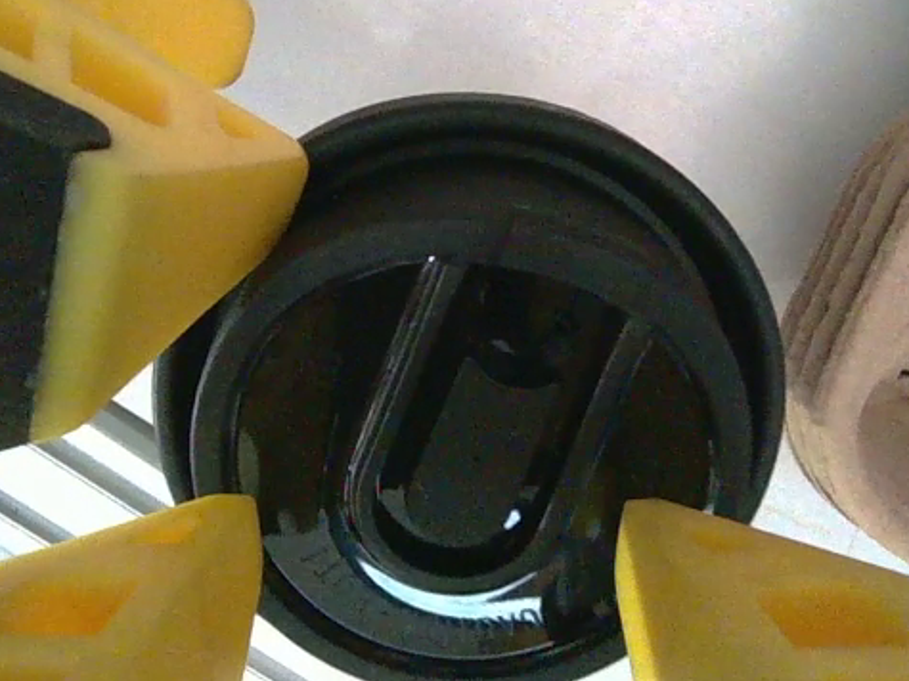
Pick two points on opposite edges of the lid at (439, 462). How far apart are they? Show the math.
Physical span ≈ 8.1 cm
Edge pixels: (316, 655), (642, 148)
Apparent span = sqrt((642 - 316)^2 + (655 - 148)^2) = 603 px
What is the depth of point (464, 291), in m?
0.084
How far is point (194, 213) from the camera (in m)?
0.072
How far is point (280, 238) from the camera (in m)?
0.092
